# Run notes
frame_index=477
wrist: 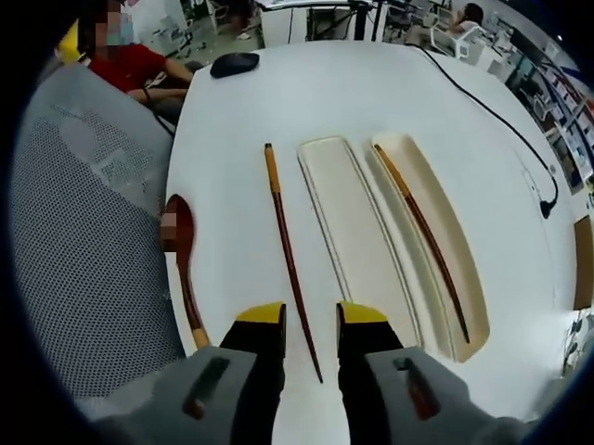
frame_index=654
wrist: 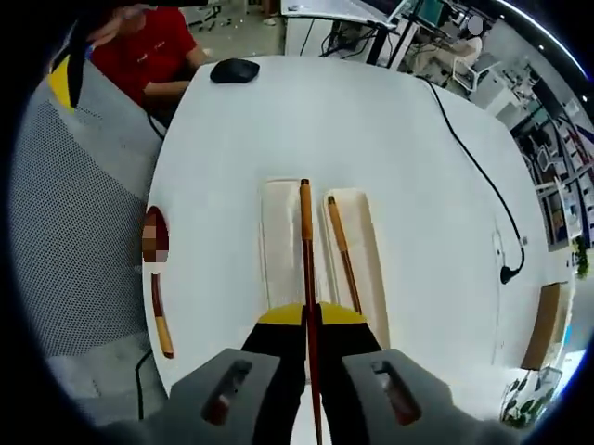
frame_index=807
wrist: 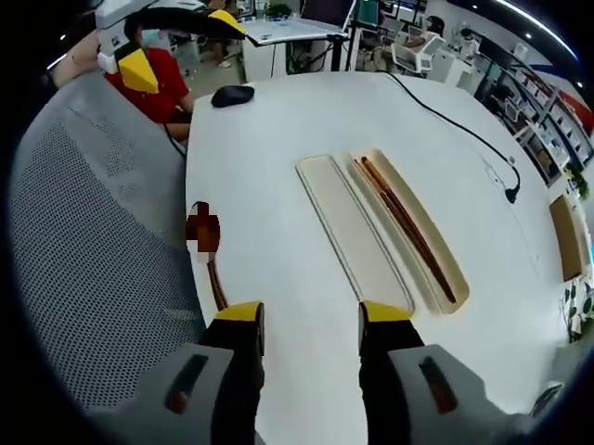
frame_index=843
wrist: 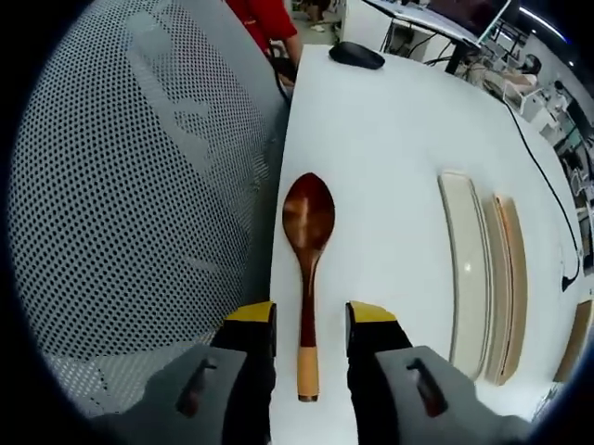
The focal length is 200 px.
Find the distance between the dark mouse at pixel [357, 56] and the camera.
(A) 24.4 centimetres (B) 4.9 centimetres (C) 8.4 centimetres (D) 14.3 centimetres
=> (A) 24.4 centimetres
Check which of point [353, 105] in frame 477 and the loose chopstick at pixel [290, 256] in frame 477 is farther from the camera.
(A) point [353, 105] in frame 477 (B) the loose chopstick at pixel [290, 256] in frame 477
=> (A) point [353, 105] in frame 477
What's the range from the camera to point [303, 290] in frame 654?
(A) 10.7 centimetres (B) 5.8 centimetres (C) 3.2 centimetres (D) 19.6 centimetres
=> (D) 19.6 centimetres
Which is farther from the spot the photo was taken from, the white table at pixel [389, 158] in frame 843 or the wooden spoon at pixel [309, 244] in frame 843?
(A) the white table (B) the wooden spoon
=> (A) the white table
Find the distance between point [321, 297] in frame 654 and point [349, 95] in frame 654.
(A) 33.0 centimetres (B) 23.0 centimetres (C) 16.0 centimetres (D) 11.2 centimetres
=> (A) 33.0 centimetres
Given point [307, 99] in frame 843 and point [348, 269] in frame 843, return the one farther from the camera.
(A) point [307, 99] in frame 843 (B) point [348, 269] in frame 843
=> (A) point [307, 99] in frame 843
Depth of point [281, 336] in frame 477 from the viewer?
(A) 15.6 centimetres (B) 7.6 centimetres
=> (B) 7.6 centimetres
